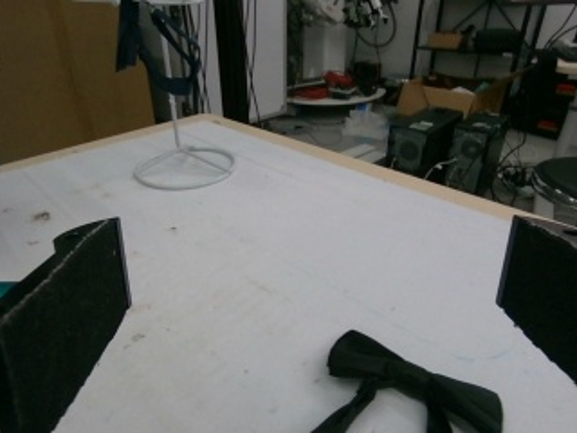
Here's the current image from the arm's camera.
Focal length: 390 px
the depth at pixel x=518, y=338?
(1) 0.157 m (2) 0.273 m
(2)
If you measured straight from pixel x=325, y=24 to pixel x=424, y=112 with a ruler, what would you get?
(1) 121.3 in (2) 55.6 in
(2)
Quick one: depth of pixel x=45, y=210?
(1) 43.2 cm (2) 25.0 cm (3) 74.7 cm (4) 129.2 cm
(1)
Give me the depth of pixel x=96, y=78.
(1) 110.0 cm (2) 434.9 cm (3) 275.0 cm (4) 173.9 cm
(4)
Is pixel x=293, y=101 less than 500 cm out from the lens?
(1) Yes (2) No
(1)
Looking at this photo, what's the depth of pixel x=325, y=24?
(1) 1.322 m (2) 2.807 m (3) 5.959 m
(2)
